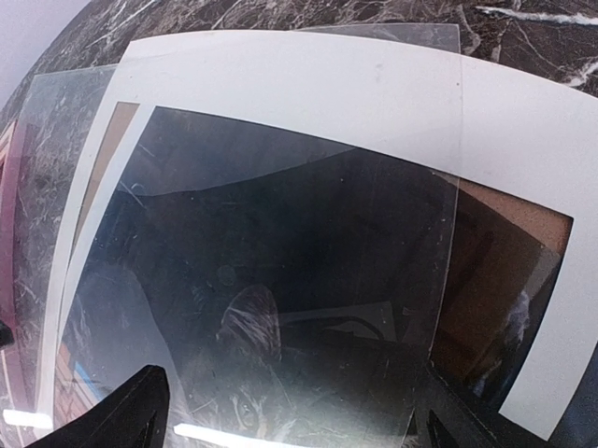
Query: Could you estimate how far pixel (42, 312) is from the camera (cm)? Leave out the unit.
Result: 21.8
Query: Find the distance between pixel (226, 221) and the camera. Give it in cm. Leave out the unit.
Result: 13.7
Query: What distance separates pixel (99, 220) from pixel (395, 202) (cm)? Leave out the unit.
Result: 17.6
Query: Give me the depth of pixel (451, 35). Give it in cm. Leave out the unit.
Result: 10.7
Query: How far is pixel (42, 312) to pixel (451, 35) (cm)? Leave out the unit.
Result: 34.7
